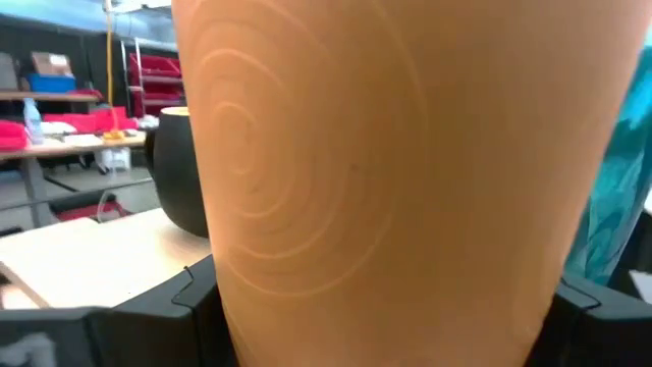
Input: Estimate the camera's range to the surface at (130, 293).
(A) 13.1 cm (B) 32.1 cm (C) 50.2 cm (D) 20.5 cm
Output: (D)
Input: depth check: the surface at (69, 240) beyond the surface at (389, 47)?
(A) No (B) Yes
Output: (B)
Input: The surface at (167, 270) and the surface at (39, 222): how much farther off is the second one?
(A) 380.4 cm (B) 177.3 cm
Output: (B)
